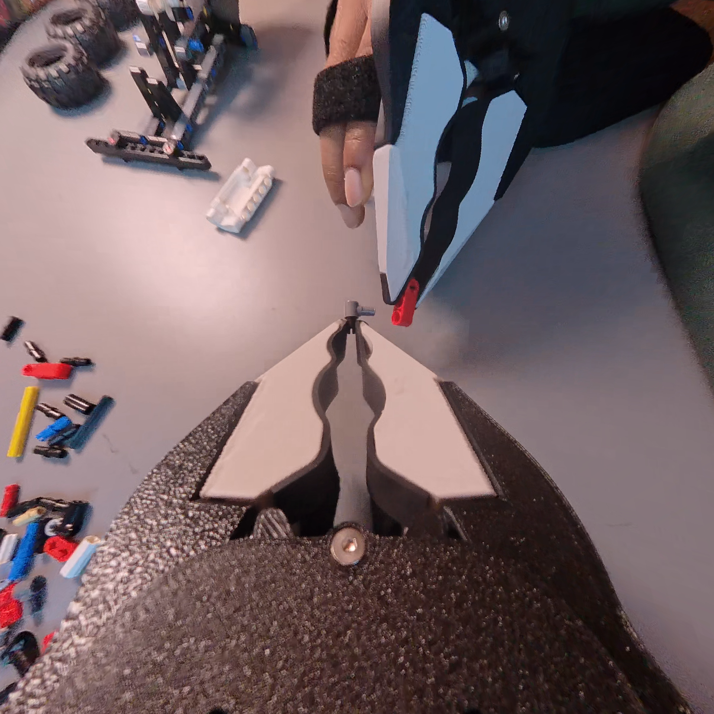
Determine the additional camera distance of point <481, 170> over point <281, 459>. Roughly is fine.
Answer:
I'd say 6 cm.
Tell me the distance from the camera to point <56, 73>. Roughly is fine.
Answer:
Estimated at 24 cm.
If I drew a straight line from point <481, 170> to point <383, 207>, how long would it be? Roughly is fine.
Answer:
5 cm or so.
Is point <601, 18> more remote from the camera than point <662, 302>? Reply YES or NO.
Answer:
YES
Which is at a greater distance from the camera, point <383, 207> or point <123, 117>?
Answer:
Point <123, 117>.
